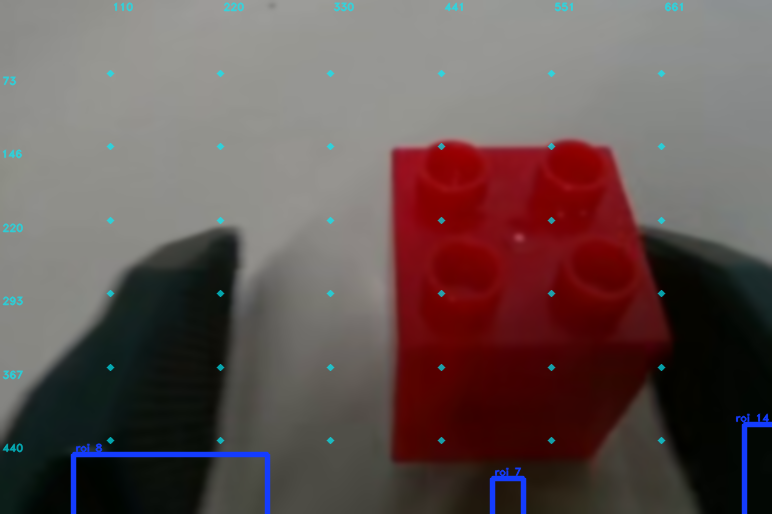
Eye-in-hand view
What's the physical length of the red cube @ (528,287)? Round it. Approx. 4 cm
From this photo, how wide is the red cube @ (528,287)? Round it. Approx. 3 cm
